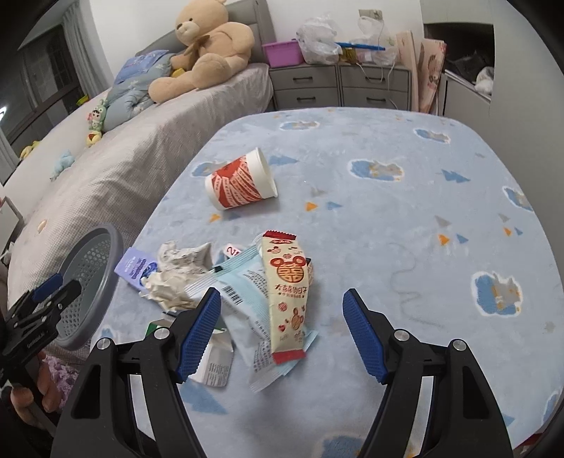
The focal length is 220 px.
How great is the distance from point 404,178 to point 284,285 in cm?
24.5

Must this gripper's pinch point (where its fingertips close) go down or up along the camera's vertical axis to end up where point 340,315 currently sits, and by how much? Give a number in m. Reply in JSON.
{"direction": "down", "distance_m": 0.035}

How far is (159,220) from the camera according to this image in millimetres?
319

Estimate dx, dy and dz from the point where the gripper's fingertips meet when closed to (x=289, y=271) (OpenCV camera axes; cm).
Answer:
(0.4, -0.9, 4.0)

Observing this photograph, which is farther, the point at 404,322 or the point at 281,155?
the point at 281,155

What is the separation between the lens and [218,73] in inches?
31.06

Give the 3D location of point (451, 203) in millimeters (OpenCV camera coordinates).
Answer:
(231, -44, 229)

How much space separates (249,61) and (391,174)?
1.504 metres

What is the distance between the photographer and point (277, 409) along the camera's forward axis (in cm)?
13.7

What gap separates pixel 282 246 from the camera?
0.642 feet

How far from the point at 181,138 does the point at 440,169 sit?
76.9 cm

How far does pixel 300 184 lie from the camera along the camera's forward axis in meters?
0.302

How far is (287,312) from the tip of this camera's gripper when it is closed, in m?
0.026

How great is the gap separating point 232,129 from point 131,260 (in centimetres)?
41.3

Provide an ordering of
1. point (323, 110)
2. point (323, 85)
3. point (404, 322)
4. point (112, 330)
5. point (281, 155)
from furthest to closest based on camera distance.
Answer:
1. point (323, 85)
2. point (323, 110)
3. point (281, 155)
4. point (112, 330)
5. point (404, 322)

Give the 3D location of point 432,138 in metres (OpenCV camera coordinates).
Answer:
(0.308, -0.200, 0.333)

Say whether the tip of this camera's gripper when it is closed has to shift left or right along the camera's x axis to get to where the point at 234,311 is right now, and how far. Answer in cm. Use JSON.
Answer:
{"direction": "left", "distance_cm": 3.7}

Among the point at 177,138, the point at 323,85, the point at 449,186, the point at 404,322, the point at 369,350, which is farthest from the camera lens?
the point at 323,85

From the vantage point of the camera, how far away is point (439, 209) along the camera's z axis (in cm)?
22.8

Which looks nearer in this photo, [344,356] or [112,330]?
[344,356]

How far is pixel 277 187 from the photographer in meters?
0.309

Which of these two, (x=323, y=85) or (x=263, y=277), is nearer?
(x=263, y=277)

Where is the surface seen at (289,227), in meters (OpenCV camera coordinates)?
(0.009, -0.010, 0.257)

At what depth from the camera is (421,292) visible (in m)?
0.174

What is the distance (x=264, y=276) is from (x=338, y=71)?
142.2 centimetres

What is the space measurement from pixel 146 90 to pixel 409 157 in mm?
1700

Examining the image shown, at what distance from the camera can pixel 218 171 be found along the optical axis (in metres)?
0.264
